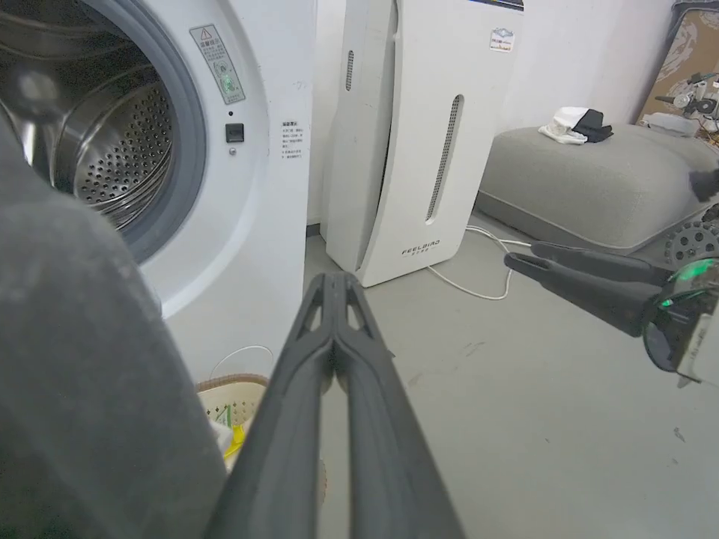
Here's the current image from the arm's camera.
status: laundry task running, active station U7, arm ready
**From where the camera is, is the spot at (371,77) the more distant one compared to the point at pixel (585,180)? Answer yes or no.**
No.

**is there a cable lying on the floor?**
yes, a white one

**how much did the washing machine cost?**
can't tell from the photo

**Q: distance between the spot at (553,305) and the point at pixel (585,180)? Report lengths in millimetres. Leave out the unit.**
370

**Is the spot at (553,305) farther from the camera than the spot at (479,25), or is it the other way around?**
spot at (553,305)

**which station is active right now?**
the active station is U7.

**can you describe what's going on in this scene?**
a gripper points into a room with a grey floor, with a front-loading washing machine on the left and a tall white unit standing near the wall. a basket sits low in front of the washer, and a padded grey seat with some black and white cloth-like items on it is at the back right. another dark gripper with a green glow reaches in from the right.

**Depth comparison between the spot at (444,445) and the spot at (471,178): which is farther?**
spot at (471,178)

